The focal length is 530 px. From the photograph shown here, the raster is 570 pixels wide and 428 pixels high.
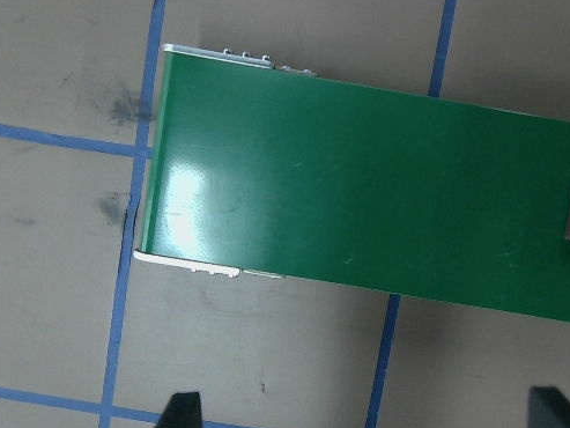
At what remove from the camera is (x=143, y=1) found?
1.508ft

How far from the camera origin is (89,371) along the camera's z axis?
50.0cm

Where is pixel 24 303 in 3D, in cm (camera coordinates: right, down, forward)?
(-23.2, 8.0, 49.6)

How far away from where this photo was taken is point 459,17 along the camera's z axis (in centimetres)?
44.6

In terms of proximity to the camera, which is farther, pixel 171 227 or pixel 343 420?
pixel 343 420

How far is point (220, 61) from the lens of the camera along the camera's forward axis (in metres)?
0.394

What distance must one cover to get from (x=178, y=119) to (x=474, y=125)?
0.221 meters

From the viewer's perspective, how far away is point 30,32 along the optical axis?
1.536 ft

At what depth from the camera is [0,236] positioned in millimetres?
490

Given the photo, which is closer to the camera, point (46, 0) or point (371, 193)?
point (371, 193)

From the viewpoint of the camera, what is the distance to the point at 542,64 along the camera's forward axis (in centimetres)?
44.6

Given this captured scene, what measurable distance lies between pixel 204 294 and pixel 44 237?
0.488 feet

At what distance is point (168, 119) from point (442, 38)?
0.240m

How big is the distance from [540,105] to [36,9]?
44.0 cm

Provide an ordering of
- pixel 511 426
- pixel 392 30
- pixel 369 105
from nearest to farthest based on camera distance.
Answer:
pixel 369 105 → pixel 392 30 → pixel 511 426

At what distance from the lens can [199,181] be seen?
40.6cm

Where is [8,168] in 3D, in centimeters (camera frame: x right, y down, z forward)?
(-24.0, -4.0, 48.2)

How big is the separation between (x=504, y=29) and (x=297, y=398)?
37.4 centimetres

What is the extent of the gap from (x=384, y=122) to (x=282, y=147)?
0.257ft

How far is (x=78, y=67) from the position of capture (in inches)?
18.47

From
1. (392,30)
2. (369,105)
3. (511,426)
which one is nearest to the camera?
(369,105)

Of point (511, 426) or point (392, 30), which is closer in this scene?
point (392, 30)

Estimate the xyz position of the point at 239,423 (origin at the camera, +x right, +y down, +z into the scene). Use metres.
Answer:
(-0.041, 0.193, 0.497)
